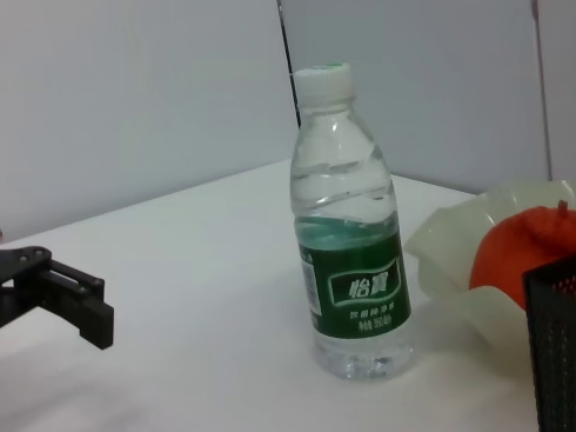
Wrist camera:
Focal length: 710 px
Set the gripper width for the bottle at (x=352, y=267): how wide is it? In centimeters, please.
I'd say 6 cm.

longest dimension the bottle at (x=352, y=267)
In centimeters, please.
It measures roughly 18 cm.

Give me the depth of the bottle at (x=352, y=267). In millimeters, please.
386 mm.

